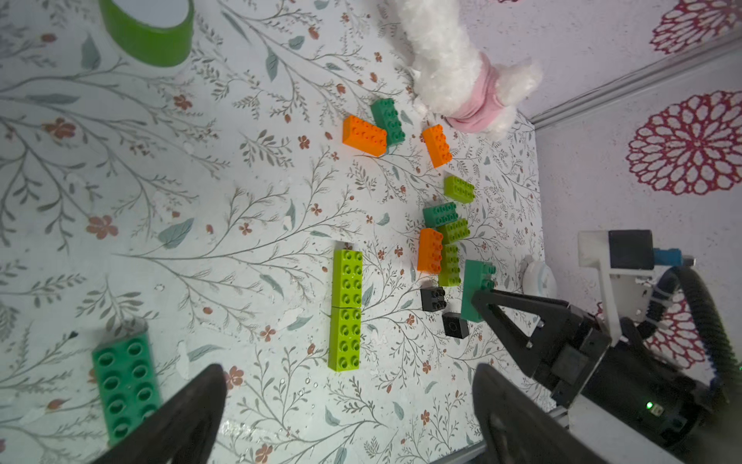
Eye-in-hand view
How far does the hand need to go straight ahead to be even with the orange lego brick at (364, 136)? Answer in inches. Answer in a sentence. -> The axial distance from the jaws to the orange lego brick at (364, 136) is 11.9 in.
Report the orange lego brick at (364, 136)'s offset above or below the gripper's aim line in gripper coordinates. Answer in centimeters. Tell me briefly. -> Move the gripper 3.5 cm up.
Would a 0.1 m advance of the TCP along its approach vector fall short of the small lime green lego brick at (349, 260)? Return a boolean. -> true
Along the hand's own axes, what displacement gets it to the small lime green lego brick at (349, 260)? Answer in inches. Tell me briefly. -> It's 0.2 in left, 3.3 in down and 7.9 in forward.
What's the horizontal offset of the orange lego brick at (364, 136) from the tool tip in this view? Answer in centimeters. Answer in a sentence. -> The sideways correction needed to align the end effector with the orange lego brick at (364, 136) is 1.5 cm right.
